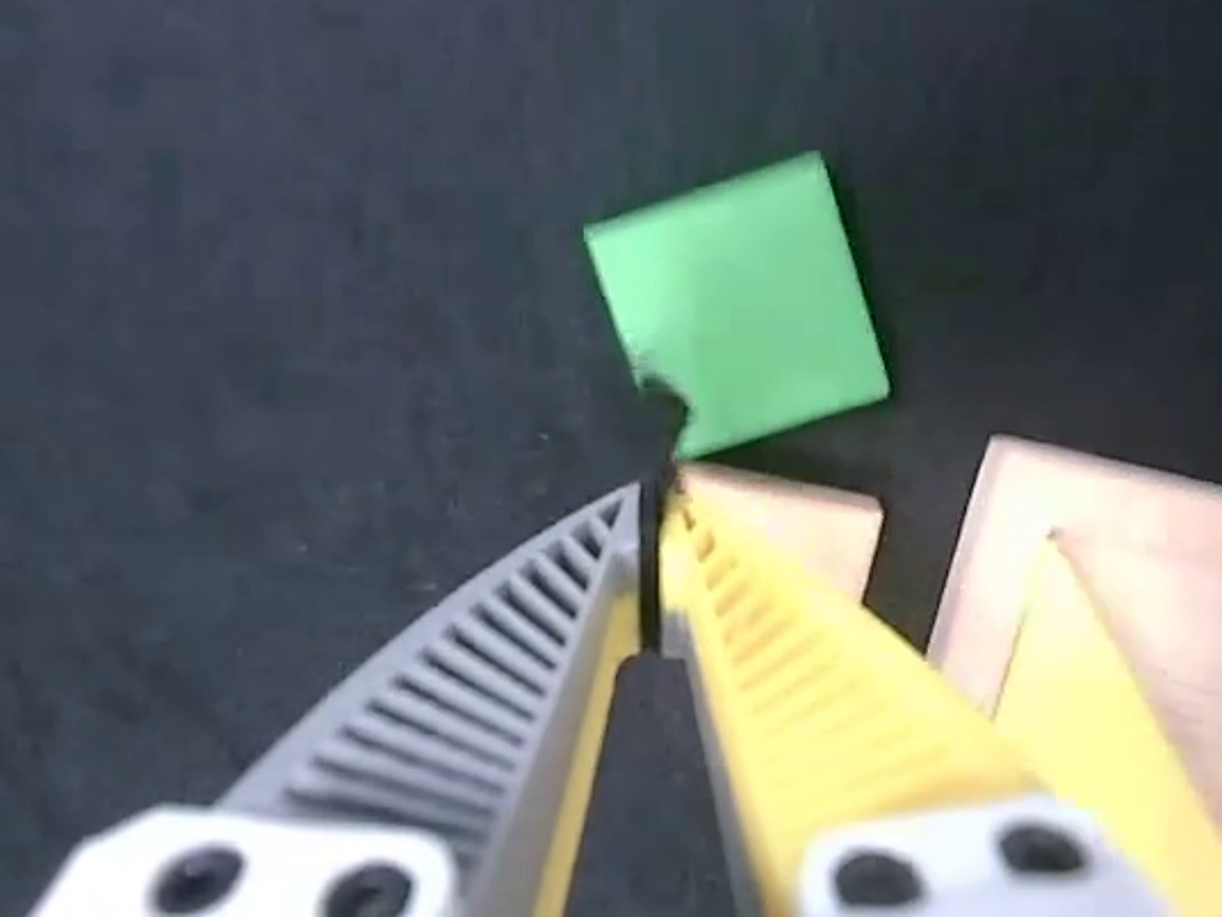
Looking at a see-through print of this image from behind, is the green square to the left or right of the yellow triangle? right
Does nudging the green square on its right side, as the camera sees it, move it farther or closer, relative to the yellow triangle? farther
